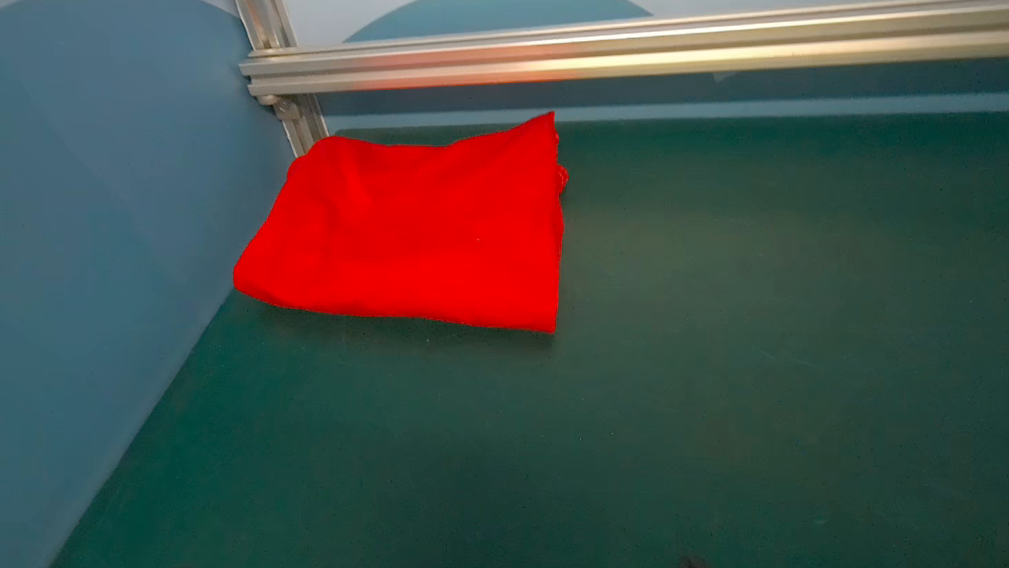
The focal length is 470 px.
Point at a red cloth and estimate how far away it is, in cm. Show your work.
Position in the image: (397, 231)
Edges: (277, 198), (563, 224)
Size in pixels = √((563 − 277)² + (224 − 198)²) = 287 px
Physical size ≈ 21.5 cm
Distance = focal length × physical size / size in pixels = 470 × 21.5 / 287 = 35.2 cm
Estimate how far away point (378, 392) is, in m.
0.289
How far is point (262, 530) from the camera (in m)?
0.247
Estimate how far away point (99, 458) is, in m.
0.311
